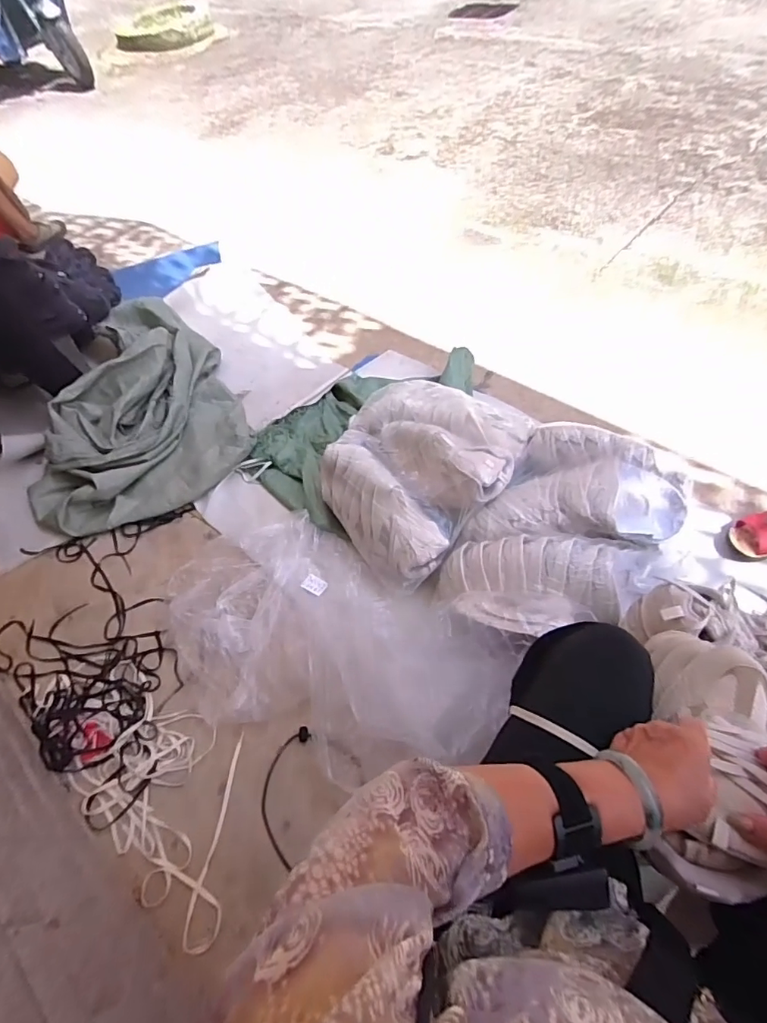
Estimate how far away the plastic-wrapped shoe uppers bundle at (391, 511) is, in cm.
102.0
